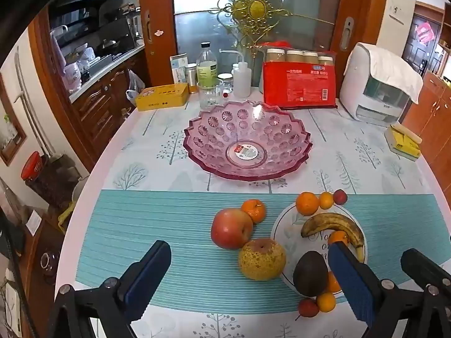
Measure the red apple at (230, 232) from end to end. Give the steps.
Actual span ≈ 6.5 cm
Opposite edges: (227, 248), (236, 208)
Span in pixels = √((236 − 227)² + (248 − 208)²) = 41 px
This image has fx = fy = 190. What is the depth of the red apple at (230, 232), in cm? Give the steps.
Depth = focal length × actual span ÷ span in pixels = 190 × 6.5 ÷ 41 = 30.1 cm
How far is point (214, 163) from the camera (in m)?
0.396
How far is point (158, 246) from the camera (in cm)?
9.3
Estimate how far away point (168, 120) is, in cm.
53.2
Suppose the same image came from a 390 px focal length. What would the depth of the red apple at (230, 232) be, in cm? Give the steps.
Depth = focal length × actual span ÷ span in pixels = 390 × 6.5 ÷ 41 = 61.8 cm
